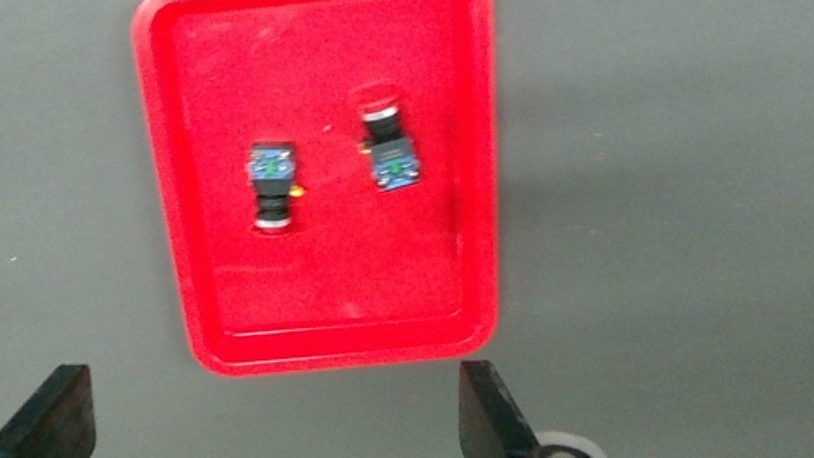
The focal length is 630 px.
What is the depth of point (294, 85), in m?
0.502
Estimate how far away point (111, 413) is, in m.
0.596
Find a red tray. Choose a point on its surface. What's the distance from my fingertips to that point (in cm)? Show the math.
Where the fingertips would meet: pixel (278, 404), depth ≈ 16.4 cm
Red tray: pixel (375, 276), depth ≈ 55.3 cm
Ahead = object depth − fingertip depth = 55.3 − 16.4 = 38.9 cm
Right of the fingertips ≈ 6.1 cm
Down from the fingertips ≈ 3.5 cm
Straight-line distance = √(ahead² + right² + down²) = √(38.9² + 6.1² + 3.5²) = 39.5 cm
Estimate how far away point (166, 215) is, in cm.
51.2
